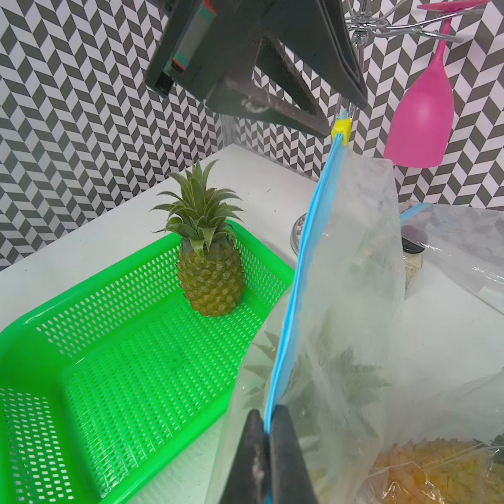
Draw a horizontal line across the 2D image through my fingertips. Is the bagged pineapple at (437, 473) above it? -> no
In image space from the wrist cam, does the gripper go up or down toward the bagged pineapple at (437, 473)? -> down
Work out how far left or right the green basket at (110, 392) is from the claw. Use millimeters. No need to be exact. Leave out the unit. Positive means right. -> -191
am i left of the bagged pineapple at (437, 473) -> yes
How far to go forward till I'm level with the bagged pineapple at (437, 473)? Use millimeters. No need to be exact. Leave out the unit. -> 77
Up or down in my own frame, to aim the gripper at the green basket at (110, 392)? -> down
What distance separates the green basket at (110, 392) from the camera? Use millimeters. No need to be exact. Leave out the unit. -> 388
